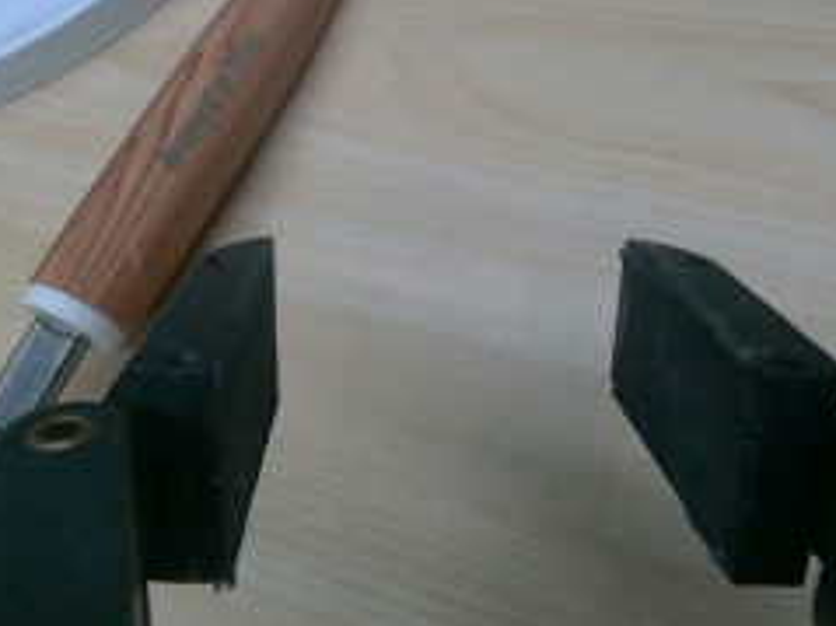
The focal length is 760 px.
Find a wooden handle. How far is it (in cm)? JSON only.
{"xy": [120, 250], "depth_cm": 14.7}
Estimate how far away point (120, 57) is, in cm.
20.0
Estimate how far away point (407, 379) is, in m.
0.142
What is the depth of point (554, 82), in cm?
16.8
